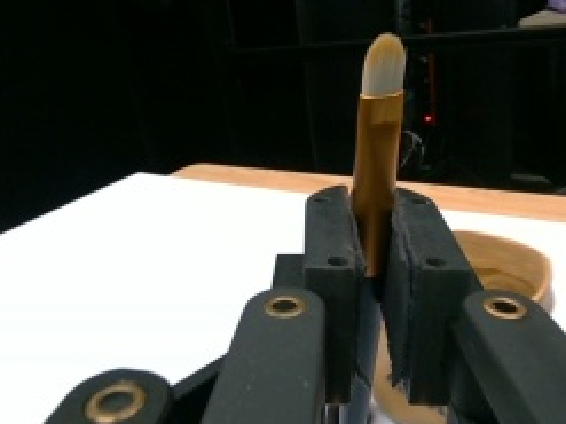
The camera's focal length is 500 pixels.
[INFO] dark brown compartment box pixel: can't see any dark brown compartment box
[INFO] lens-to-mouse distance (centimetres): not found
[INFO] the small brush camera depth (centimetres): 9
